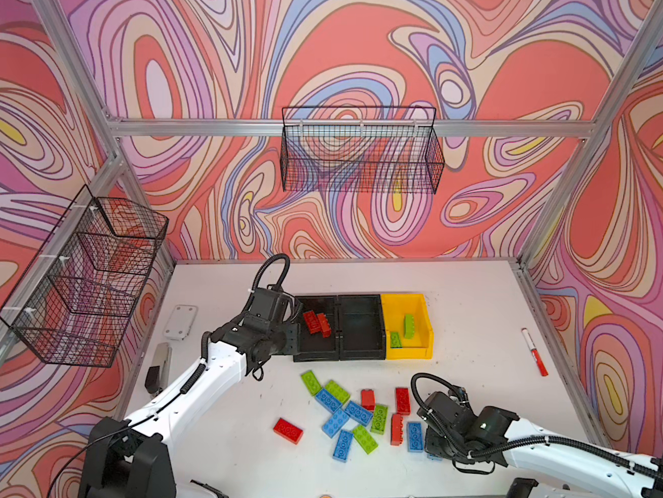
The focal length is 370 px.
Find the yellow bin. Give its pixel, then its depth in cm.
(395, 312), 111.2 cm
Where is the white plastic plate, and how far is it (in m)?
(182, 318), 1.073 m
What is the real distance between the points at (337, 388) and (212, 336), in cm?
43.3
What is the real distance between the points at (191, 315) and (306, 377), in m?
0.392
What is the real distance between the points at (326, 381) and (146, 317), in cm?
60.3
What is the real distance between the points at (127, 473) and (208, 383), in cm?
13.8
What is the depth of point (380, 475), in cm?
81.9
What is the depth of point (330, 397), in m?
0.912
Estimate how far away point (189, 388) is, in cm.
48.8
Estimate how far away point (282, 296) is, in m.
0.674
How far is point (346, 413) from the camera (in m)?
0.887
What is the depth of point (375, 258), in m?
1.289
